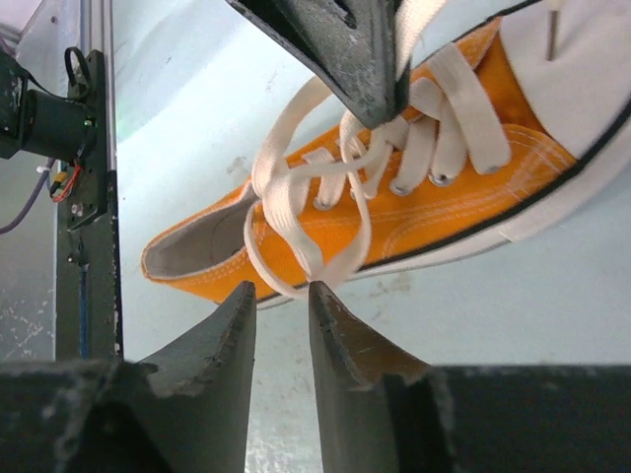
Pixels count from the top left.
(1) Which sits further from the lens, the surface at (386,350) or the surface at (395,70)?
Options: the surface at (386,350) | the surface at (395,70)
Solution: the surface at (395,70)
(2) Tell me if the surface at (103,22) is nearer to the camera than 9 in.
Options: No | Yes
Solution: No
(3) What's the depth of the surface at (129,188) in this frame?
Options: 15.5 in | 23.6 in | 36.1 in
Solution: 15.5 in
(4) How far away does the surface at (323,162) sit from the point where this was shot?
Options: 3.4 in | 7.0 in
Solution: 7.0 in
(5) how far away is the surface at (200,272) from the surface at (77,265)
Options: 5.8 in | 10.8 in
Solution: 10.8 in
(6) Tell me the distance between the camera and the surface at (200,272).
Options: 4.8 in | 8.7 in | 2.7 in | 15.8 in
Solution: 8.7 in
